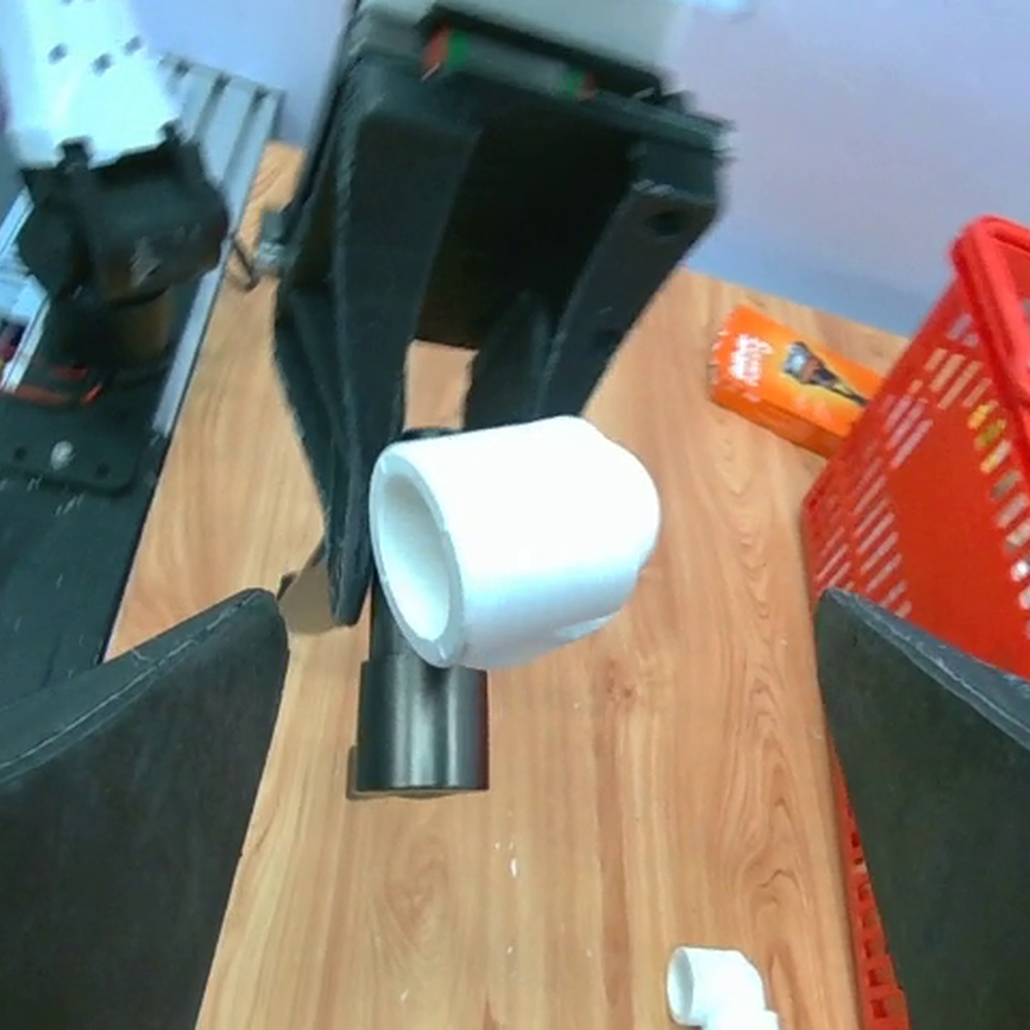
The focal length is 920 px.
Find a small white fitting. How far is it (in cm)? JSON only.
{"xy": [717, 986], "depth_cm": 42.9}
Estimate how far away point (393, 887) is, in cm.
43.2
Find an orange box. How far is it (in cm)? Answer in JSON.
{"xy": [780, 380], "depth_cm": 72.5}
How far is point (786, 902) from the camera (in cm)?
49.8
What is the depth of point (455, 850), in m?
0.451
